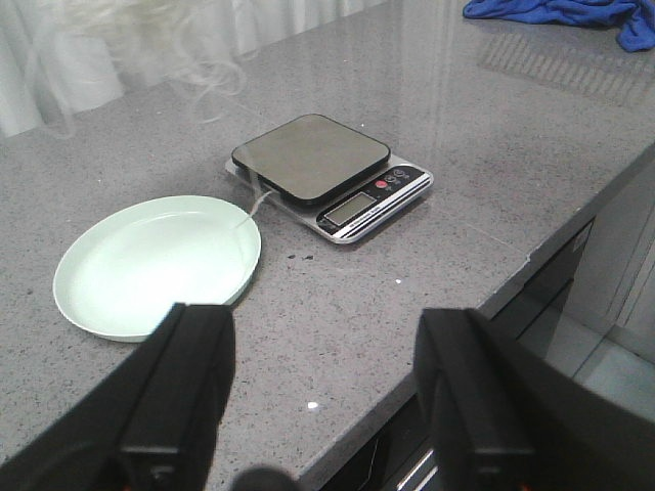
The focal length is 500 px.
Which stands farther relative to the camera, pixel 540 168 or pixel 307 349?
pixel 540 168

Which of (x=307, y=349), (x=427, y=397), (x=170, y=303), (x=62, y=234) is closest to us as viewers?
(x=427, y=397)

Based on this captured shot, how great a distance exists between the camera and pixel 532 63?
79.2 cm

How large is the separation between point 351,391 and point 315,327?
65 mm

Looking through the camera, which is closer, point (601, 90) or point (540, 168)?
point (540, 168)

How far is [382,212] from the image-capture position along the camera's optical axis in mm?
494

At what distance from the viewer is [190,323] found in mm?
102

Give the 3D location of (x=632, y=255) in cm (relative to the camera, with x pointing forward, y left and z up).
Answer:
(118.6, -71.4, -7.6)

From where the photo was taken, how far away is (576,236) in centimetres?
59.7

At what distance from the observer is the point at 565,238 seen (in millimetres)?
511

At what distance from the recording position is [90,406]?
7.8 centimetres

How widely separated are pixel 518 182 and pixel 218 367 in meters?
0.516

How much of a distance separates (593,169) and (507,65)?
11.72 inches

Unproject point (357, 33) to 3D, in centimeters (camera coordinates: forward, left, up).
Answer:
(94.9, -5.5, 35.7)

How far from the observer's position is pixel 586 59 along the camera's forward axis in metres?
0.794

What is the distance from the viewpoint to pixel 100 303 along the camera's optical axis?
44.2cm

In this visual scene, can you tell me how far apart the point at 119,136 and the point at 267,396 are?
47.0 centimetres

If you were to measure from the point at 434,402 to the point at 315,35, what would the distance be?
0.941m

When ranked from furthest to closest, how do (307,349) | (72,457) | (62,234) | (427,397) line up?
(62,234) → (307,349) → (427,397) → (72,457)

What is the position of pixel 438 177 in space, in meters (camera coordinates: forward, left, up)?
(0.570, -0.125, 0.052)

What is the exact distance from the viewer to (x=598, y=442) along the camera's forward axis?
0.219ft

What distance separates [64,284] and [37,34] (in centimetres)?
43.9
